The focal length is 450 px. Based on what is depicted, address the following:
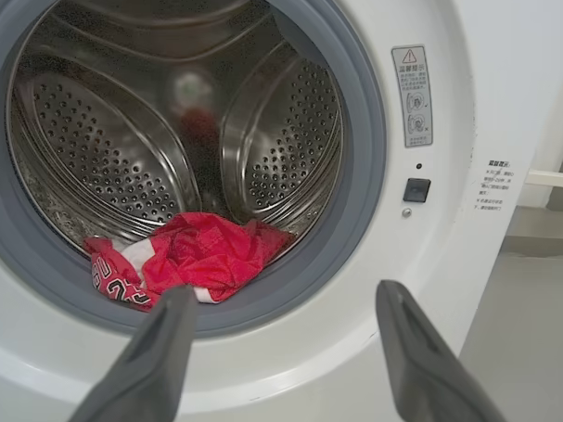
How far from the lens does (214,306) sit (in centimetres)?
44.8

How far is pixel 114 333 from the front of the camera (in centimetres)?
41.8

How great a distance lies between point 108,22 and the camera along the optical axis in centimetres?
64.0

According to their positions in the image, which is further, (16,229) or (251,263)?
(251,263)

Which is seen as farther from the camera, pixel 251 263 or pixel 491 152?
pixel 251 263

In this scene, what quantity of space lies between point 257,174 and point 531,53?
0.464 metres

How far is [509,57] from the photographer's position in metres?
0.353

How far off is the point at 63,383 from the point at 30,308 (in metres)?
0.083

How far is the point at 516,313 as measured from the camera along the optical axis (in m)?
1.118

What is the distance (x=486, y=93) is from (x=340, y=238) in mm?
169

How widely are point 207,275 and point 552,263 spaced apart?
134.9 centimetres

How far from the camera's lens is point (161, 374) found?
0.263 ft

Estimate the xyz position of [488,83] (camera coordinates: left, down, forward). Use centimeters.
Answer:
(-16.2, -10.0, 35.7)

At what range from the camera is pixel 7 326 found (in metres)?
0.396

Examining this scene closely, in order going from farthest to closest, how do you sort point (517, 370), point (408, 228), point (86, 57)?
point (517, 370), point (86, 57), point (408, 228)

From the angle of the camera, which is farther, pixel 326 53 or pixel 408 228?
pixel 408 228

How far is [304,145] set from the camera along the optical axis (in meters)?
0.743

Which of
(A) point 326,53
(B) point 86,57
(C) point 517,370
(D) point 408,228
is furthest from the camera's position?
(C) point 517,370

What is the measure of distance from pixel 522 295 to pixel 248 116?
94.7cm

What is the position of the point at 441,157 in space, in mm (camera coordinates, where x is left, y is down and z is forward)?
(-140, -46, 396)

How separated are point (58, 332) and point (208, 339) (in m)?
0.134

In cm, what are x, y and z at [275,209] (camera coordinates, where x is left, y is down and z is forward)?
(0.9, -0.1, 77.5)

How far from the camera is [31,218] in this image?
0.415 metres
